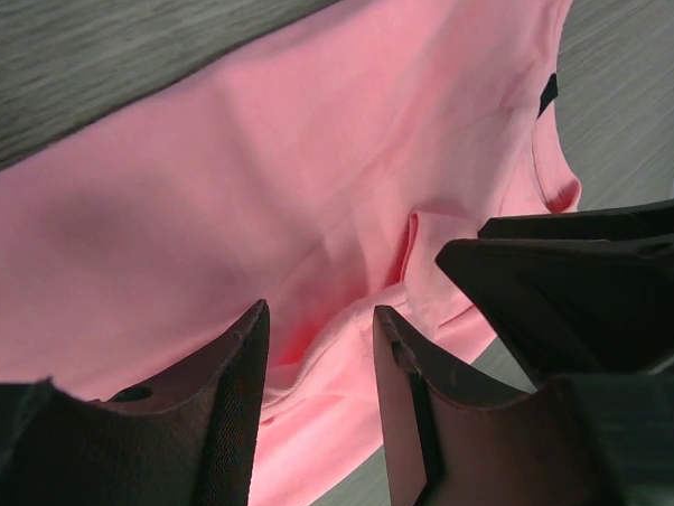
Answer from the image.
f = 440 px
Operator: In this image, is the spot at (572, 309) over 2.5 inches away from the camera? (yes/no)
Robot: yes
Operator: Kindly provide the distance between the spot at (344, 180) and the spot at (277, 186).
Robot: 2.9 centimeters
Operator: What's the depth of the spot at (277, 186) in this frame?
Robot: 15.2 centimeters
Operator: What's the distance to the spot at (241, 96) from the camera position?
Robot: 13.2 centimeters
